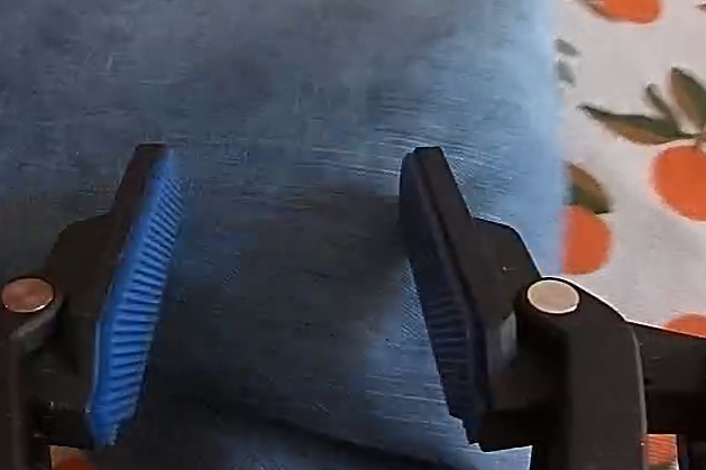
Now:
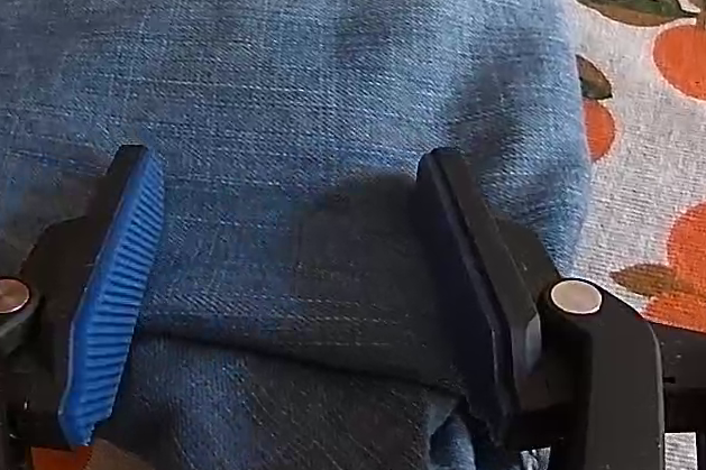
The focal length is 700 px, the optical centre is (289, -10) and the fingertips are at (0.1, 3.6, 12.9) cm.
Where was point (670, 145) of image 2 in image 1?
[658, 260]
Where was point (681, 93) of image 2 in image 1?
[672, 212]
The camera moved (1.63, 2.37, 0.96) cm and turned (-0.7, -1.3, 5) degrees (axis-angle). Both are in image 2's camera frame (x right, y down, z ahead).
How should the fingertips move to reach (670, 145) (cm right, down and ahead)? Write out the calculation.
In image 1: (658, 260)
Lens distortion: too large to triangulate
Depth by eye ≈ 14.2 cm
Right of the camera ≈ 8.8 cm
Down from the camera ≈ 3.6 cm
Offset = (right, down, depth) - fingertips = (8.8, 3.6, 14.2) - (0.1, 3.6, 12.9) = (8.7, 0.0, 1.3) cm
Would closing now pinch that exact spot? no
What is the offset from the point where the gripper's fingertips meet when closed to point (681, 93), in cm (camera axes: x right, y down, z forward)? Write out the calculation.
In image 1: (672, 212)
Lens distortion: too large to triangulate
Depth by eye ≈ 15.1 cm
Right of the camera ≈ 9.6 cm
Down from the camera ≈ 2.5 cm
Offset = (right, down, depth) - fingertips = (9.6, 2.5, 15.1) - (0.1, 3.6, 12.9) = (9.5, -1.1, 2.2) cm
Would closing now pinch that exact spot? no
